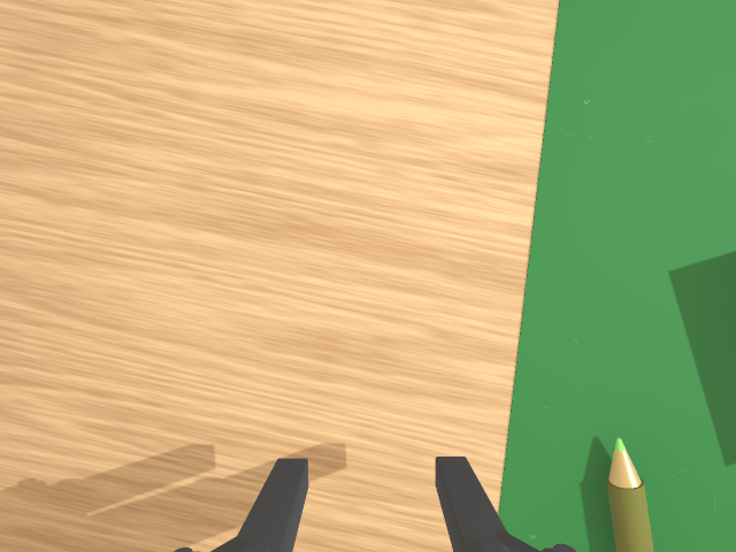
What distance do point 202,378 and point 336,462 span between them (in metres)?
0.066

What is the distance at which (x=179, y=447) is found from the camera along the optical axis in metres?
0.186

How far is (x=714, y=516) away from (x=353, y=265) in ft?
0.585

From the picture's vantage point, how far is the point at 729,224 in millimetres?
174

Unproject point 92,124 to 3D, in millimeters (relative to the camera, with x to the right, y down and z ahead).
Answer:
(-114, -62, 182)

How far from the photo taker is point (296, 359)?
18.3 cm

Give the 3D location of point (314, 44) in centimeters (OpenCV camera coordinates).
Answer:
(-2.2, -9.3, 17.7)

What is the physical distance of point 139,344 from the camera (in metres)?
0.185

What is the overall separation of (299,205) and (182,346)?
0.077m

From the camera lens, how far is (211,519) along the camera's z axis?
187 millimetres

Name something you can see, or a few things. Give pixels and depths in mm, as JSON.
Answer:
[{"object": "marker", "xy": [628, 504], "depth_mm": 167}]

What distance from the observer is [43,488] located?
0.189 metres

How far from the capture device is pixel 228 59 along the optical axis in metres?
0.179

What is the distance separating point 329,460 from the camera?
184 millimetres
